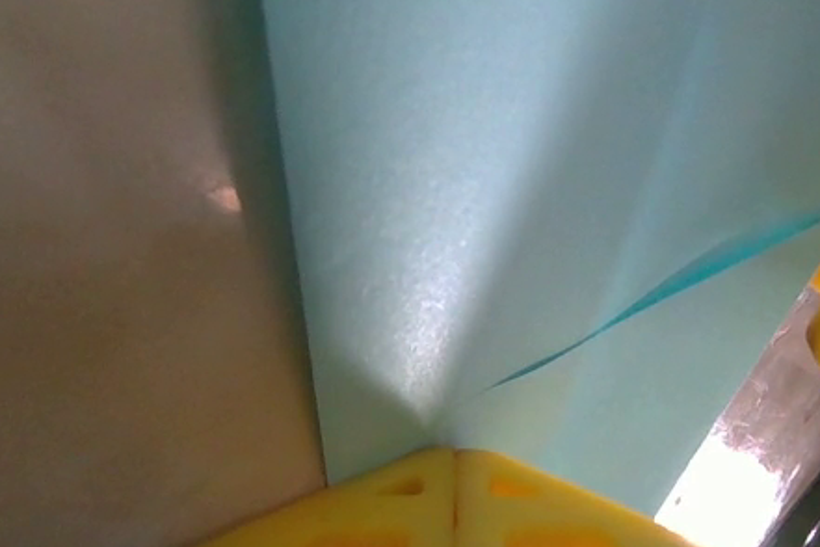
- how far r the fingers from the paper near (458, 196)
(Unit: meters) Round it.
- 0.04 m.
